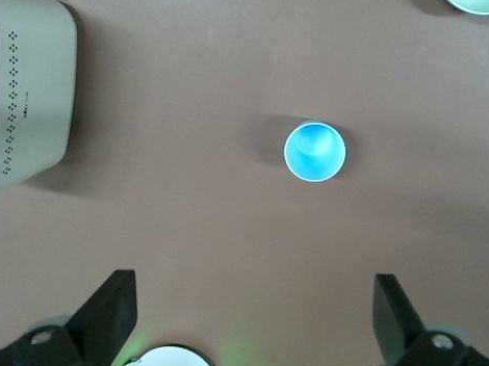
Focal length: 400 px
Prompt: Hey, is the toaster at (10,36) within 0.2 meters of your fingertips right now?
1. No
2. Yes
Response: 1

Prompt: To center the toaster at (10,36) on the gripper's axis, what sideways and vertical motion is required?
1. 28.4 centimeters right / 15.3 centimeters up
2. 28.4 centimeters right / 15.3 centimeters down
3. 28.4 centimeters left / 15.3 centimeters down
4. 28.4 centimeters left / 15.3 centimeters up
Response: 4

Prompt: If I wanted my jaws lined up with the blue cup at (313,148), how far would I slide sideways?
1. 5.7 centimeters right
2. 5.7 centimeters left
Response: 1

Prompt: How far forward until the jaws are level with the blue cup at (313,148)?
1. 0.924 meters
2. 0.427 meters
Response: 2

